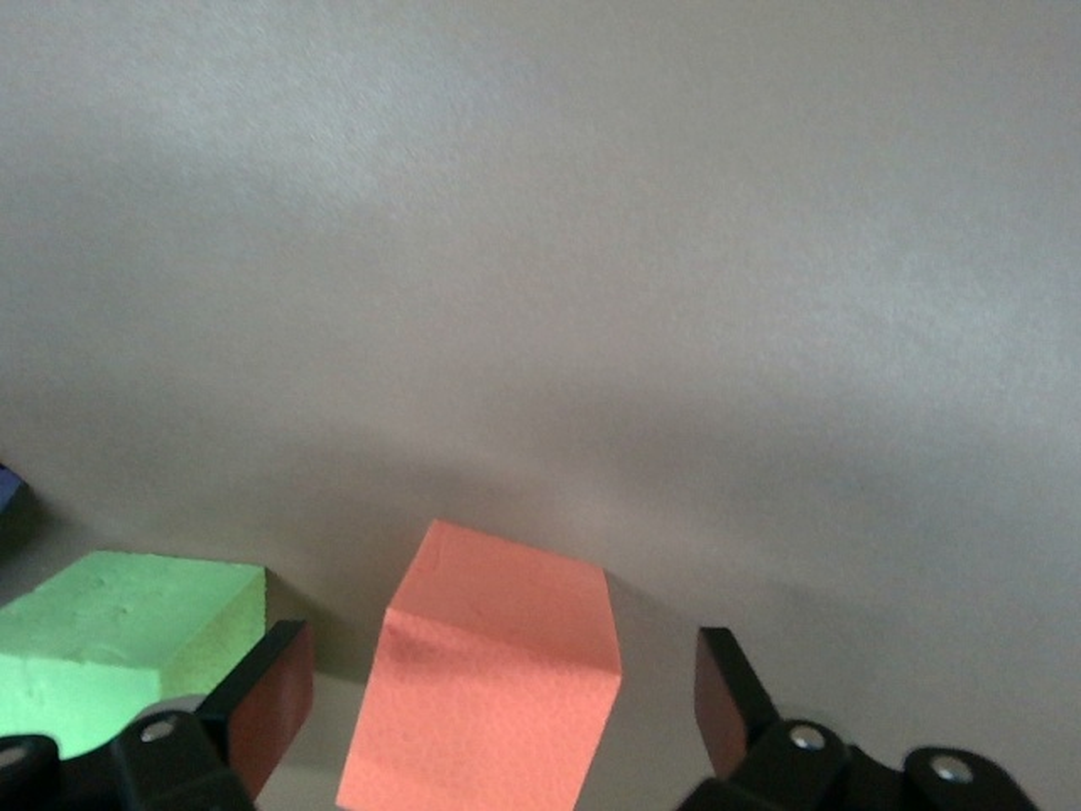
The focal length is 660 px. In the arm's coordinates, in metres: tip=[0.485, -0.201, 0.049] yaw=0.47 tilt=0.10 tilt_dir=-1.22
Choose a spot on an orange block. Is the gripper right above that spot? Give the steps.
Orange block: pixel (494, 685)
Spot straight below the gripper: (504, 660)
Gap right in the image ≈ -0.003 m
Gap up in the image ≈ -0.004 m
Image right, in the arm's axes = (cos(yaw), sin(yaw)) = (cos(0.47), sin(0.47)) = (0.892, 0.453)
Image up, in the arm's axes = (-sin(yaw), cos(yaw)) = (-0.453, 0.892)
Move = gap right × image right + gap up × image up = -0.003 × (0.892, 0.453) + (-0.004) × (-0.453, 0.892) = (-0.001, -0.005) m
Target = tip + move = (0.485, -0.201) + (-0.001, -0.005) = (0.484, -0.206) m
Length of the move = √((-0.001)² + (-0.005)²) = 0.005 m
Lined up (within 0.02 m)? 0.005 < 0.02, so yes
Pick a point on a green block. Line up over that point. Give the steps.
Green block: pixel (125, 632)
Spot straight below the gripper: (504, 660)
Gap right in the image ≈ -0.105 m
Gap up in the image ≈ 0.001 m
Image right, in the arm's axes = (cos(yaw), sin(yaw)) = (cos(0.47), sin(0.47)) = (0.892, 0.453)
Image up, in the arm's axes = (-sin(yaw), cos(yaw)) = (-0.453, 0.892)
Move = gap right × image right + gap up × image up = -0.105 × (0.892, 0.453) + 0.001 × (-0.453, 0.892) = (-0.094, -0.047) m
Target = tip + move = (0.485, -0.201) + (-0.094, -0.047) = (0.391, -0.248) m
Length of the move = √((-0.094)² + (-0.047)²) = 0.105 m
Lined up before moving (within 0.02 m)? 0.105 ≥ 0.02, so no
